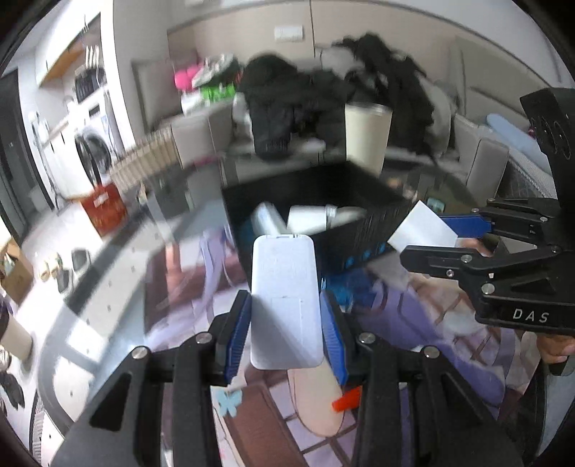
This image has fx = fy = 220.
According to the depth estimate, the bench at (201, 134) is 28 inches from the camera.
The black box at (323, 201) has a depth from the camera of 12 inches.
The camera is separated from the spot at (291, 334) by 5 inches.
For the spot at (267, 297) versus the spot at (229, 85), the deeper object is the spot at (229, 85).
